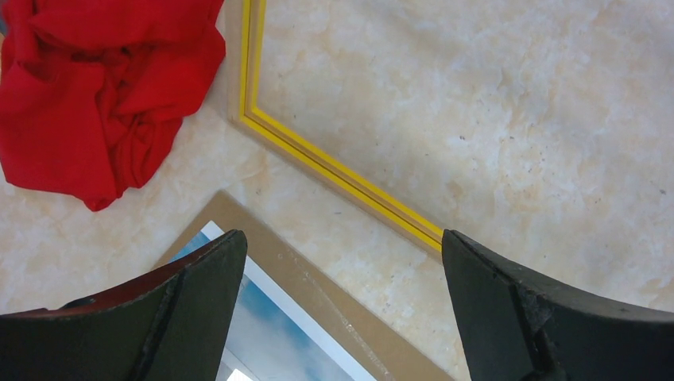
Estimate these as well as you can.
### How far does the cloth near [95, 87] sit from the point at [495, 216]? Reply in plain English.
The point at [495, 216] and the cloth near [95, 87] are 0.397 metres apart.

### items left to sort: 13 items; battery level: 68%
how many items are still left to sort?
13 items

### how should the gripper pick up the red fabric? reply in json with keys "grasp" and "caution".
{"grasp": "pinch a raised fold from above and lift slowly", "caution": "it's soft and bunched up, so make sure the jaws catch enough fabric"}

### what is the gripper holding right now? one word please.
nothing

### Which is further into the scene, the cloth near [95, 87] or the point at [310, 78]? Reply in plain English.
Between the cloth near [95, 87] and the point at [310, 78], the one lying at greater depth is the point at [310, 78].

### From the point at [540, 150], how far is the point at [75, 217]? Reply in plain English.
distance from the point at [540, 150] to the point at [75, 217] is roughly 0.487 metres

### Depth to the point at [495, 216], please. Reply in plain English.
The point at [495, 216] lies at roughly 0.364 metres from the camera.

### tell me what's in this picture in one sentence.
a dark two-jaw gripper is over a beige mottled surface with a crumpled red cloth, a thin yellow-edged frame, and a flat brown-bordered item with a blue and white inside.

